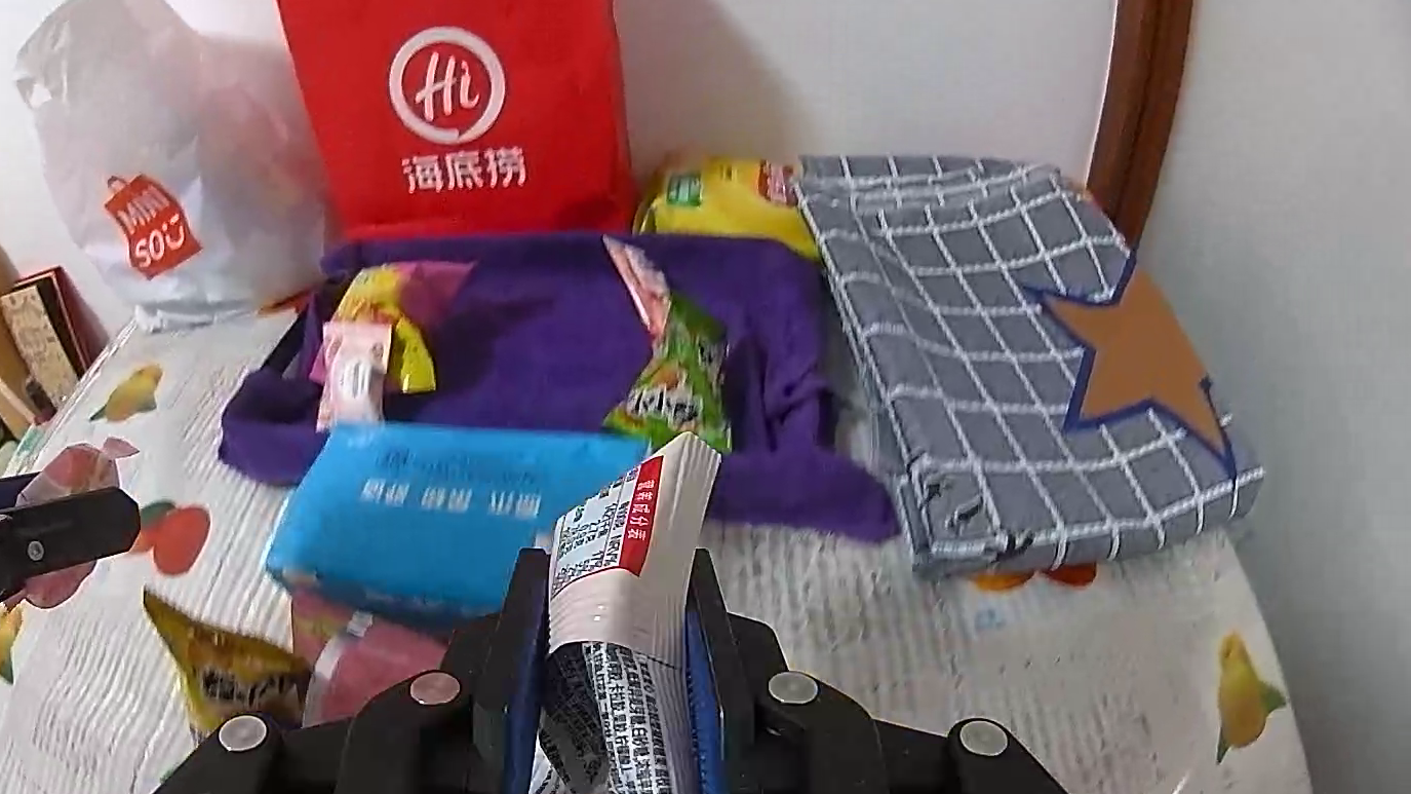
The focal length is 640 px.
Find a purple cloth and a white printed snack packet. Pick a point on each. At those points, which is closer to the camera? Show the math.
Purple cloth: at (540, 345), depth ≈ 40.4 cm
White printed snack packet: at (614, 734), depth ≈ 8.3 cm
Comparison: 8.3 < 40.4
Closer to the camera: white printed snack packet
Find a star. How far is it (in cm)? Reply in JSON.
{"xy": [1139, 364], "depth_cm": 29.7}
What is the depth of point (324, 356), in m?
0.355
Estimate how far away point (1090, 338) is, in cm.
32.7
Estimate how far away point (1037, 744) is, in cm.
19.3
